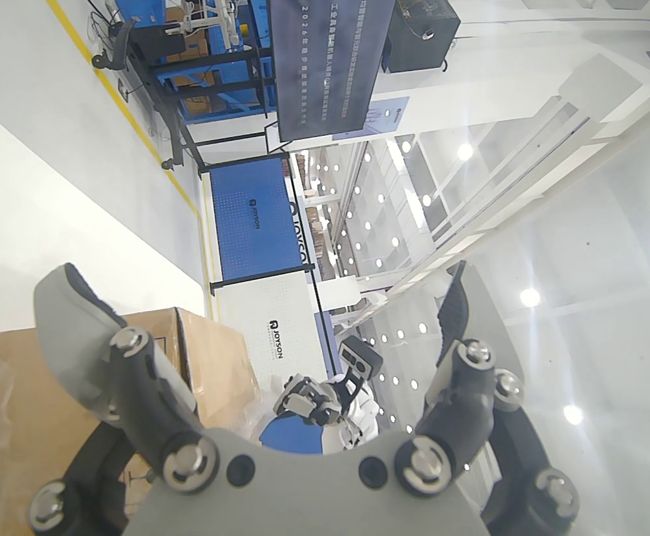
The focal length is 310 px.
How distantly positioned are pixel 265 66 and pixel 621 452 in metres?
5.814

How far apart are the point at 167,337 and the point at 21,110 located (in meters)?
1.419

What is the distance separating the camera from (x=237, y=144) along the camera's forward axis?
11.114ft

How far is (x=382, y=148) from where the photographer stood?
5704 mm

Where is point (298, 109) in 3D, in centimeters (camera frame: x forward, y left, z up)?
(249.4, 21.8, 131.6)

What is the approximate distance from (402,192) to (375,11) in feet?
13.288

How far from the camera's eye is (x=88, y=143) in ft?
4.653

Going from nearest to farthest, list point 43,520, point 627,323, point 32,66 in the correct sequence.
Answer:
point 43,520 → point 32,66 → point 627,323

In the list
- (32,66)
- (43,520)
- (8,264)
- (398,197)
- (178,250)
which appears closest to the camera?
(43,520)

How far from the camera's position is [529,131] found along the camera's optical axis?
13.479ft

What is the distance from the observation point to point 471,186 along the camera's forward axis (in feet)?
16.097

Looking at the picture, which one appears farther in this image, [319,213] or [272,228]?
[319,213]

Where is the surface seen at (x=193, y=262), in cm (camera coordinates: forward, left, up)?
(286.3, 123.9, 4.8)

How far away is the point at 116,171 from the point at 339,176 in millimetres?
4855

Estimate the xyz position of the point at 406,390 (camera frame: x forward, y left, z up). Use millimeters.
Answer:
(7092, -1817, -2725)

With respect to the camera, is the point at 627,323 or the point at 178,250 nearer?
the point at 178,250

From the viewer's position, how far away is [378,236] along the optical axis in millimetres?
6445

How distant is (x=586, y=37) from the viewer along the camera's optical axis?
313.4cm

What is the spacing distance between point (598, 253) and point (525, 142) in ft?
5.633

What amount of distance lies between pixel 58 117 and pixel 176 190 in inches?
58.88

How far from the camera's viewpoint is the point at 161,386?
2.87 inches

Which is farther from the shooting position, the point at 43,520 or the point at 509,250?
the point at 509,250

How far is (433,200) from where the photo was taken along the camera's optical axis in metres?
5.495
